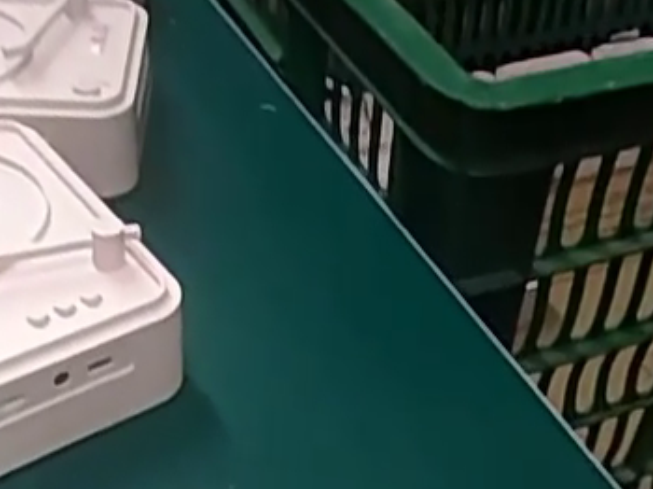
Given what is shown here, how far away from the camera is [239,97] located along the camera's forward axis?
524 millimetres

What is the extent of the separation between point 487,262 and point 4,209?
8.01 inches

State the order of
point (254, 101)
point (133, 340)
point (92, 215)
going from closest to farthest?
point (133, 340)
point (92, 215)
point (254, 101)

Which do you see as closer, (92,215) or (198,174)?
(92,215)

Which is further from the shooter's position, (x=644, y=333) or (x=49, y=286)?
(x=644, y=333)

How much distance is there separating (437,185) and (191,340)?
113mm

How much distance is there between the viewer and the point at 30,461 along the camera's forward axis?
13.48 inches

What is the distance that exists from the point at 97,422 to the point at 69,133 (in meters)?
0.125

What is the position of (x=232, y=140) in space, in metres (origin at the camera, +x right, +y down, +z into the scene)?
(-0.042, -0.046, 0.502)

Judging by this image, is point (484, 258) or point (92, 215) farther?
point (484, 258)

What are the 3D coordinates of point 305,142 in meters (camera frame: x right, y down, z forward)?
(-0.010, -0.045, 0.500)

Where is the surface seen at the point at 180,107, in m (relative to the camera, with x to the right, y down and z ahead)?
(-0.066, -0.062, 0.508)

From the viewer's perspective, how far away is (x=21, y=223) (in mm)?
376

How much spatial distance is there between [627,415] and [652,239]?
0.144m

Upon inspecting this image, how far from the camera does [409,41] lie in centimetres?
41.6

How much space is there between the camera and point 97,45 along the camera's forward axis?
0.467 meters

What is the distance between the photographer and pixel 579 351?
20.76 inches

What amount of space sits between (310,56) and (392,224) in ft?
0.332

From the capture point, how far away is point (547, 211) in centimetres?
45.3

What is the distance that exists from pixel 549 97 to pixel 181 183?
0.168m

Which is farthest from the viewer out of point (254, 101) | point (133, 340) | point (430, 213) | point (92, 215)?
point (254, 101)

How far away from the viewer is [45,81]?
446mm

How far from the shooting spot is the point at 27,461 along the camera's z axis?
13.45 inches
